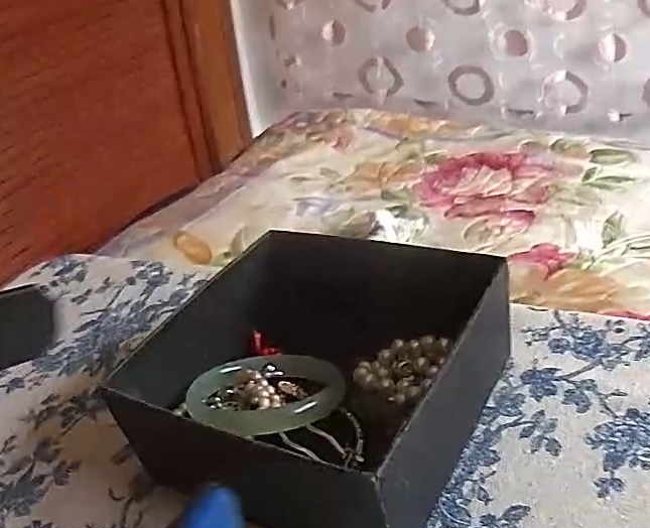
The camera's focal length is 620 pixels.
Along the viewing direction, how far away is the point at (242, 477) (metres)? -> Roughly 0.210 m
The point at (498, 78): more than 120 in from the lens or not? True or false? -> False
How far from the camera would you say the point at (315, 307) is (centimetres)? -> Roughly 31.6 cm
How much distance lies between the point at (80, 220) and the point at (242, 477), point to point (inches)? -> Roughly 41.5 in
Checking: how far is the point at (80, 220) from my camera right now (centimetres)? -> Roughly 114.8 cm
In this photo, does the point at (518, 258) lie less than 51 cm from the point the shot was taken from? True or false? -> False
